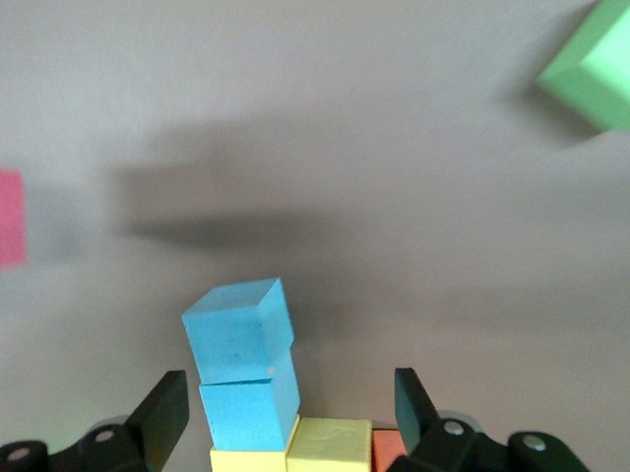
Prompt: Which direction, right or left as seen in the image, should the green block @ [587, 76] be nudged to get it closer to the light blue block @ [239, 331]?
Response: Left.

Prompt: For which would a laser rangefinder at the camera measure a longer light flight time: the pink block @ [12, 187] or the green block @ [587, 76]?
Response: The pink block.

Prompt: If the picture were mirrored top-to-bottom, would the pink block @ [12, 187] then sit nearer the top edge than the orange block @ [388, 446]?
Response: No.

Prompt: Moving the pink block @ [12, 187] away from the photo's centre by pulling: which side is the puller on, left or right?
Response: Left.

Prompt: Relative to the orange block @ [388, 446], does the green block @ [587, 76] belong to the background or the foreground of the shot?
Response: The foreground.

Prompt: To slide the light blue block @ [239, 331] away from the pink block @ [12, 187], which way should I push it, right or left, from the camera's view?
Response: Right.

